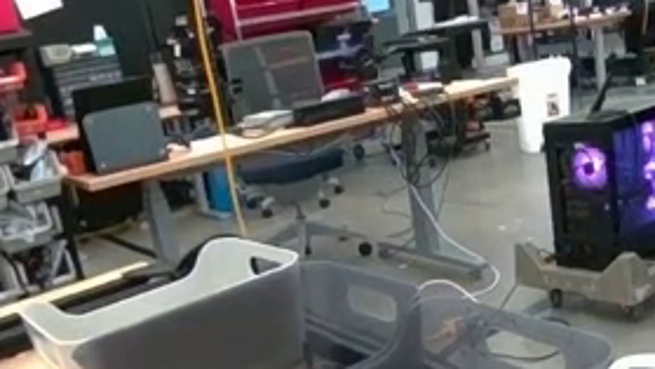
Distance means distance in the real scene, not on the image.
straight-line distance pixel 280,172 to pixel 609,62 = 2.81 m
straight-line distance pixel 174,121 to pixel 231,160 = 0.58 m
straight-line distance pixel 379,52 to pixel 311,5 = 0.38 m
pixel 254,142 depth from viewpoint = 2.12 m
pixel 379,52 distance to camera = 3.51 m
